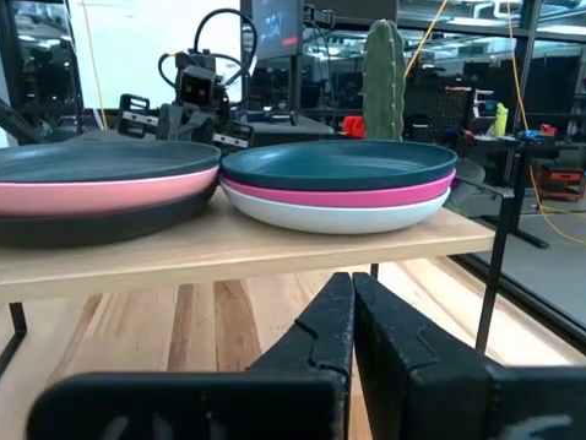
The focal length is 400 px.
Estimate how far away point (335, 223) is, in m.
0.270
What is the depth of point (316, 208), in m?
0.263
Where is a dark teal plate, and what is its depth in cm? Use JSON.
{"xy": [364, 164], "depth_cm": 39.5}
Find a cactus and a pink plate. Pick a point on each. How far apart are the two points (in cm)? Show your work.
Cactus: at (384, 49), depth: about 60.2 cm
Pink plate: at (413, 194), depth: about 26.8 cm
Gap across the image: about 24.4 cm
Depth gap = 60.2 - 26.8 = 33.4 cm
Straight-line distance = sqrt(gap across the image^2 + depth gap^2) = sqrt(24.4^2 + 33.4^2) = 41.4 cm
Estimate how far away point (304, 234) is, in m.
0.289
